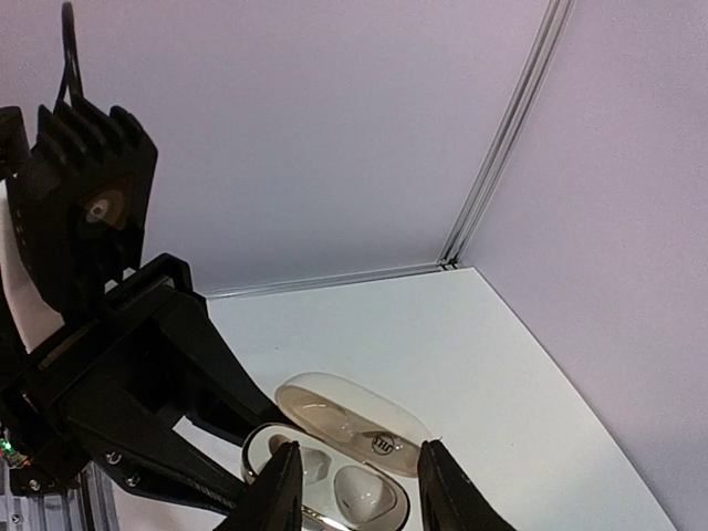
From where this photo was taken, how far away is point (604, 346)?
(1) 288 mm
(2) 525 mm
2
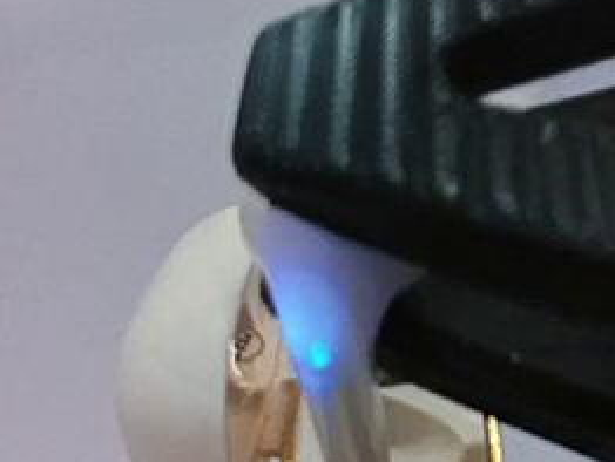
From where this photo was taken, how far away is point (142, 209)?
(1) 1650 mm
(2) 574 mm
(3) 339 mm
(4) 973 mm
2
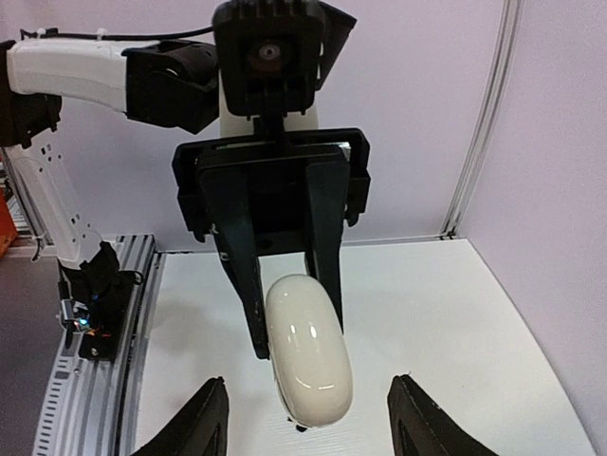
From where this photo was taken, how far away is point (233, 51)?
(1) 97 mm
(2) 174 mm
1
